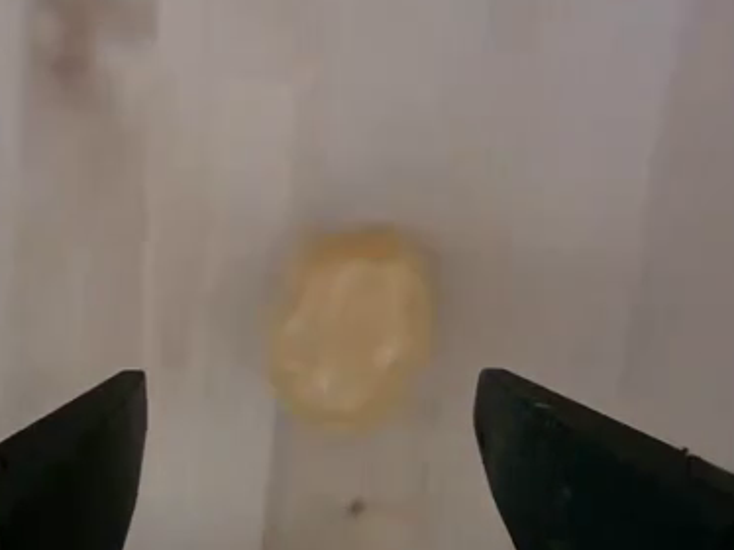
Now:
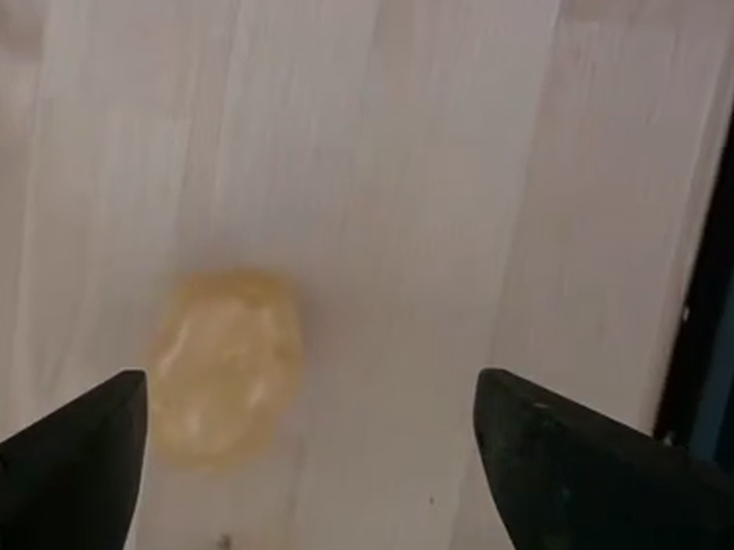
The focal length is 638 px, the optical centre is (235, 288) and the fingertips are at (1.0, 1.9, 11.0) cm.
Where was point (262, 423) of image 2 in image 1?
[392, 382]
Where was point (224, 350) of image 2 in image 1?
[350, 310]
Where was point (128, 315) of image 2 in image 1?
[251, 282]
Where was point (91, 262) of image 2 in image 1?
[212, 232]
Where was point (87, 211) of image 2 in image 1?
[204, 183]
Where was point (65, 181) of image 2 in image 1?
[182, 156]
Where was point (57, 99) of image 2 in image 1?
[169, 78]
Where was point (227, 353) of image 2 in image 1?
[353, 313]
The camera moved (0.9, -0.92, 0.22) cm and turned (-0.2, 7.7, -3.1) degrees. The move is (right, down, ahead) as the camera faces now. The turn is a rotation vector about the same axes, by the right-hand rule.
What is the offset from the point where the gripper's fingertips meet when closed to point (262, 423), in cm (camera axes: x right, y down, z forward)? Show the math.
Match in image 1: (392, 382)
Lens distortion: small
Corrected for the turn = (392, 382) rotated by (0.2, -7.7, 3.1) degrees = (298, 383)
Disparity in y = 383 − 423 = -40 px
Pixels from centre = 383 − 288 = 95 px
Depth = (focal length × move down − pixels from centre × move ahead) ÷ disparity = (638 × (-0.92) − 95 × 0.22) ÷ (-40) = (-586.96 − 20.9) ÷ (-40) = -607.86 ÷ (-40) = 15.2 cm
Right of the camera = (x − centre x) × depth ÷ focal length = (262 − 235) × 15.2 ÷ 638 = 0.6 cm
Down from the camera = (y − centre y) × depth ÷ focal length = (423 − 288) × 15.2 ÷ 638 = 3.2 cm
Offset = (right, down, depth) − fingertips = (0.6, 3.2, 15.2) − (1.0, 1.9, 11.0) = (-0.4, 1.3, 4.2) cm
If I closed now, would that point be between the fingertips? no
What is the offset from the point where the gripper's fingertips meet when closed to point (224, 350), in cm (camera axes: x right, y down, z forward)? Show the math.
Match in image 1: (350, 310)
Lens distortion: small
Corrected for the turn = (350, 310) rotated by (0.2, -7.7, 3.1) degrees = (262, 311)
Disparity in y = 311 − 350 = -39 px
Pixels from centre = 311 − 288 = 23 px
Depth = (focal length × move down − pixels from centre × move ahead) ÷ disparity = (638 × (-0.92) − 23 × 0.22) ÷ (-39) = (-586.96 − 5.06) ÷ (-39) = -592.02 ÷ (-39) = 15.2 cm
Right of the camera = (x − centre x) × depth ÷ focal length = (224 − 235) × 15.2 ÷ 638 = -0.3 cm
Down from the camera = (y − centre y) × depth ÷ focal length = (350 − 288) × 15.2 ÷ 638 = 1.5 cm
Offset = (right, down, depth) − fingertips = (-0.3, 1.5, 15.2) − (1.0, 1.9, 11.0) = (-1.3, -0.4, 4.2) cm
If I closed now, would that point be between the fingertips? no
